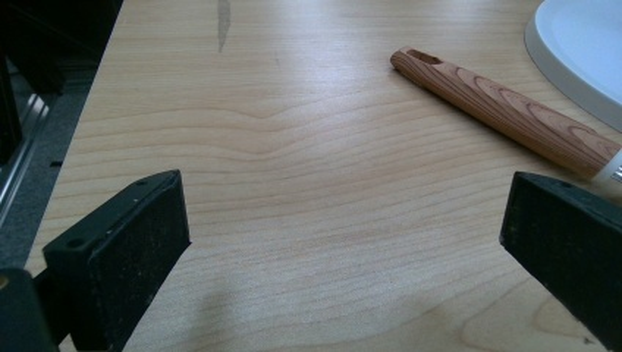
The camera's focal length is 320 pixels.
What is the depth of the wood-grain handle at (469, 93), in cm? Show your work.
True size ≈ 11.5 cm
Opposite edges: (393, 55), (607, 162)
Size in pixels = √((607 − 393)² + (162 − 55)²) = 239 px
Distance from the camera = focal length × true size ÷ size in pixels = 320 × 11.5 ÷ 239 = 15.4 cm
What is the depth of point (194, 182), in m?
0.14
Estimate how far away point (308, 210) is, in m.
0.13
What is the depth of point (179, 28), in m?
0.22
